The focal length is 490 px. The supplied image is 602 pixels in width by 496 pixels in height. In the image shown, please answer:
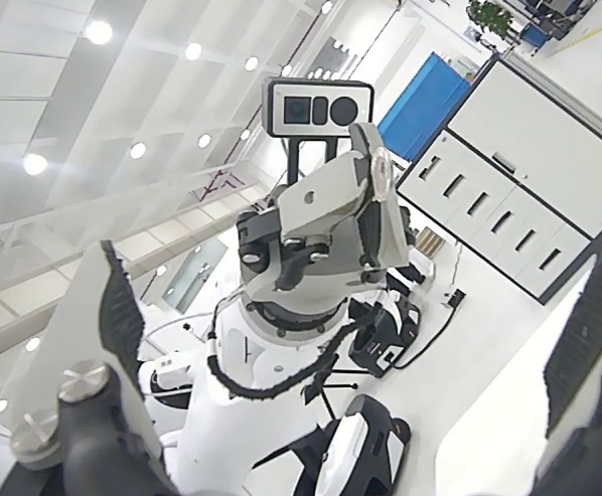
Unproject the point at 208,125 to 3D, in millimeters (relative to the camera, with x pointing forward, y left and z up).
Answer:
(5956, 1098, 1556)

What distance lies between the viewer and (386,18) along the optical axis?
6.07m

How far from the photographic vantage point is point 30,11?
3264 mm

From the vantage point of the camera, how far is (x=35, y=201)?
4631mm

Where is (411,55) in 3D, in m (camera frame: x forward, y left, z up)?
(6.098, -1.523, 2.574)

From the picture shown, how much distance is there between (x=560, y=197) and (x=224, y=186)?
17.321ft

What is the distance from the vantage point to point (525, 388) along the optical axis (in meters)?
0.50

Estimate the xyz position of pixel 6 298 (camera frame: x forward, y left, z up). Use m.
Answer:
(4.969, 2.976, -0.508)

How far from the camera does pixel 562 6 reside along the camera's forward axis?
5356 mm

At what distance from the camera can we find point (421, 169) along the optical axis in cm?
227.4

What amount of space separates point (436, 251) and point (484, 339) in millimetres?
1860

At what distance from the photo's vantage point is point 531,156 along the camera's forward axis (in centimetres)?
212.2

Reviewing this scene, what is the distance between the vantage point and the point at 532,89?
2055mm

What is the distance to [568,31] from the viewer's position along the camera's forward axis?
5.58 m
